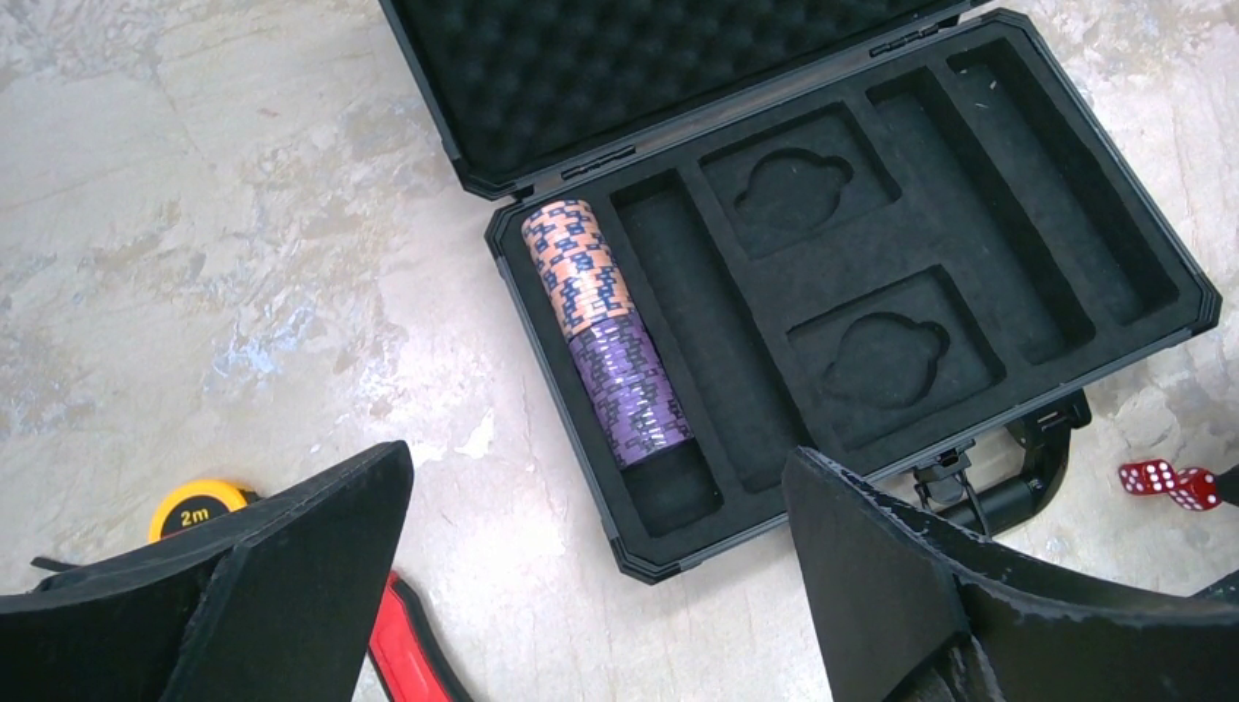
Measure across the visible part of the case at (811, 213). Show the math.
Physical size: about 33.2 cm
Edges: (529, 333), (1082, 99)
Size in pixels = sqrt((1082 - 529)^2 + (333 - 99)^2) = 600 px
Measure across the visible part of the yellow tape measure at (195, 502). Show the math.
Physical size: about 4.9 cm
Edges: (152, 519), (241, 485)
Size in pixels = sqrt((241 - 152)^2 + (519 - 485)^2) = 95 px
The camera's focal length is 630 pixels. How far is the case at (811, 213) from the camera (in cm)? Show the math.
Distance from the camera = focal length * physical size / size in pixels = 630 * 33.2 / 600 = 34.9 cm
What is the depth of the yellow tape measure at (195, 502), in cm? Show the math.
Distance from the camera = focal length * physical size / size in pixels = 630 * 4.9 / 95 = 32.5 cm
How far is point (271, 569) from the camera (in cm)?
8.9
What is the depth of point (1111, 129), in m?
0.399
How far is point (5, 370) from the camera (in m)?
0.384
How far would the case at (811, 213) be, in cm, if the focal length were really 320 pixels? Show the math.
Distance from the camera = focal length * physical size / size in pixels = 320 * 33.2 / 600 = 17.7 cm
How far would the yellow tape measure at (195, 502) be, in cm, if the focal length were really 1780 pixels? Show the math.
Distance from the camera = focal length * physical size / size in pixels = 1780 * 4.9 / 95 = 91.8 cm
